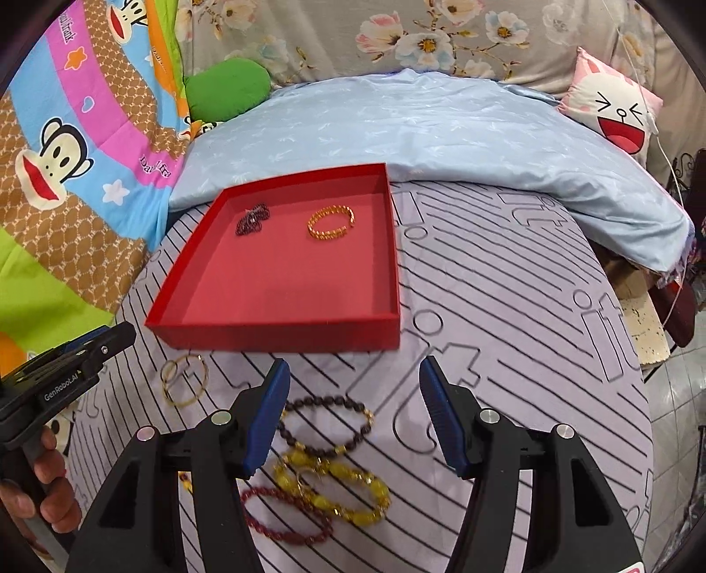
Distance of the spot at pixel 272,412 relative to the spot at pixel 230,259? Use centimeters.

27.8

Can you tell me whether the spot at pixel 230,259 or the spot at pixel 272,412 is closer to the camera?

spot at pixel 272,412

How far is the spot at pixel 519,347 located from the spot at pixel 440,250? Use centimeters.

13.1

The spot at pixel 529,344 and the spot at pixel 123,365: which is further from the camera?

spot at pixel 123,365

